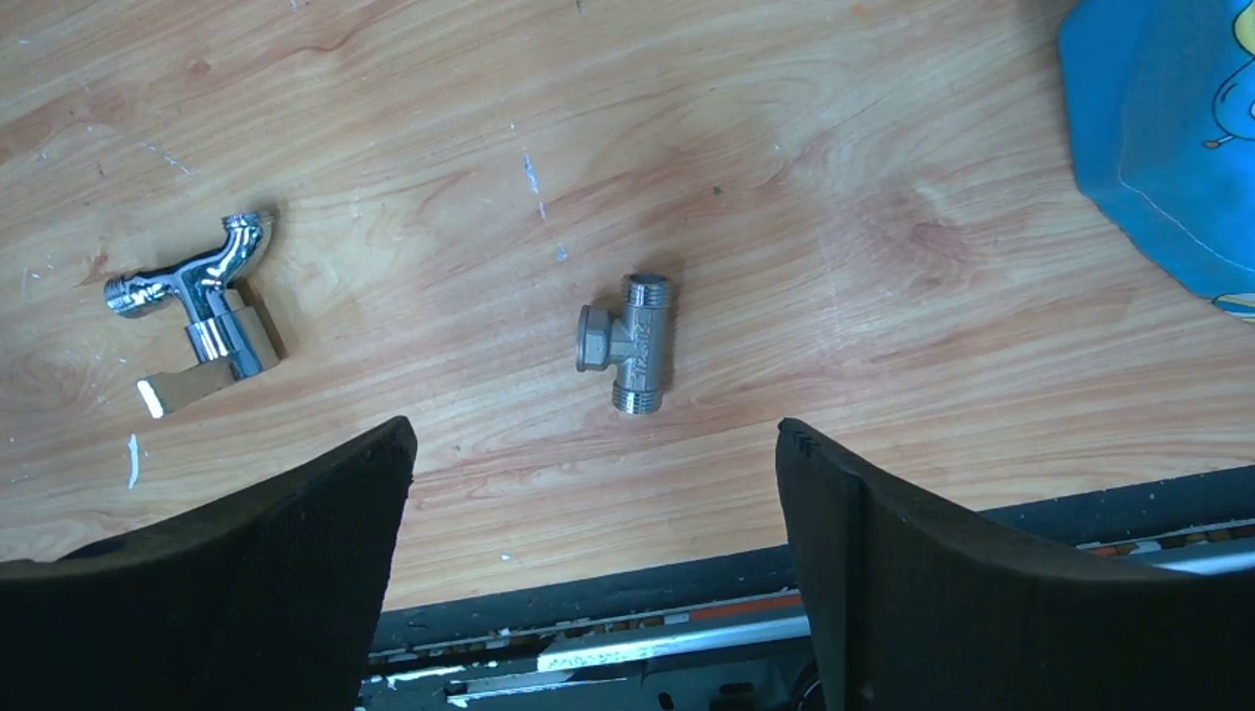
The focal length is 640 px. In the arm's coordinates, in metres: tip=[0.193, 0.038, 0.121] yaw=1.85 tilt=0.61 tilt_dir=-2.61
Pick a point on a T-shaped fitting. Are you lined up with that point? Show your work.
T-shaped fitting: at (634, 341)
Spot straight below the gripper: (650, 337)
Offset right in the picture ≈ -0.006 m
Offset up in the picture ≈ -0.002 m
Picture right, in the arm's axes = (cos(yaw), sin(yaw)) = (cos(1.85), sin(1.85)) = (-0.276, 0.961)
Picture up, in the arm's axes = (-sin(yaw), cos(yaw)) = (-0.961, -0.276)
Move = offset right × picture right + offset up × picture up = -0.006 × (-0.276, 0.961) + (-0.002) × (-0.961, -0.276) = (0.004, -0.005) m
New position = tip + move = (0.193, 0.038) + (0.004, -0.005) = (0.197, 0.033) m
Length of the move = √(0.004² + (-0.005)²) = 0.006 m
Lined up (within 0.02 m)? 0.006 < 0.02, so yes
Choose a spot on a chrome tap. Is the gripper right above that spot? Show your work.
Chrome tap: at (200, 319)
Spot straight below the gripper: (650, 337)
Offset right in the picture ≈ -0.188 m
Offset up in the picture ≈ 0.001 m
Picture right, in the arm's axes = (cos(yaw), sin(yaw)) = (cos(1.85), sin(1.85)) = (-0.276, 0.961)
Picture up, in the arm's axes = (-sin(yaw), cos(yaw)) = (-0.961, -0.276)
Move = offset right × picture right + offset up × picture up = -0.188 × (-0.276, 0.961) + 0.001 × (-0.961, -0.276) = (0.051, -0.181) m
New position = tip + move = (0.193, 0.038) + (0.051, -0.181) = (0.244, -0.143) m
Length of the move = √(0.051² + (-0.181)²) = 0.188 m
Lined up (within 0.02 m)? 0.188 ≥ 0.02, so no
